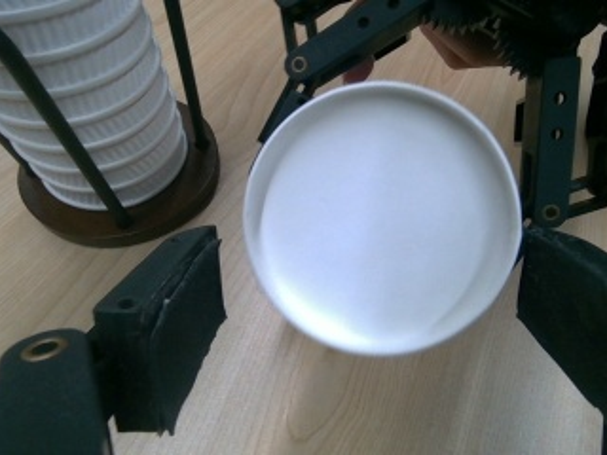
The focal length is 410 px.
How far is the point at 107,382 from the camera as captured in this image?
2.68 inches

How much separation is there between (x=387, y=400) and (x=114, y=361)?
148 millimetres

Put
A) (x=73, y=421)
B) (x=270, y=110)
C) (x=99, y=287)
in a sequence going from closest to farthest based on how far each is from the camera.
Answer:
(x=73, y=421), (x=99, y=287), (x=270, y=110)

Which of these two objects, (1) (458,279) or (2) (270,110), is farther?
(2) (270,110)

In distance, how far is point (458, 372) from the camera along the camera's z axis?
0.633ft

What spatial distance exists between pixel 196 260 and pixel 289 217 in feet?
0.07

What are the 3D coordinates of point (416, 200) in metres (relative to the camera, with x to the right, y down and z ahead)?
(0.024, -0.006, 0.085)

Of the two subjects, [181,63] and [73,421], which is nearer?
[73,421]

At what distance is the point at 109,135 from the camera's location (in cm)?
18.2

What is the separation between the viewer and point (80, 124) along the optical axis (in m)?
0.17

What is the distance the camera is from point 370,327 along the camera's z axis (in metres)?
0.09

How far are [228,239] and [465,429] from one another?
149 millimetres

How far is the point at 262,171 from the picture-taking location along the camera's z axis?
0.291 feet

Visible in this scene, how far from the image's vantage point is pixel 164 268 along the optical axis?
8.0cm

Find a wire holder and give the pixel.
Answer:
[114,205]

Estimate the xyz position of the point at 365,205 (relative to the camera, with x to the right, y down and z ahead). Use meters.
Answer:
(0.013, -0.005, 0.087)

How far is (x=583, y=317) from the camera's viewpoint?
2.87 inches

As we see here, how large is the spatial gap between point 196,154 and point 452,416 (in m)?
0.19
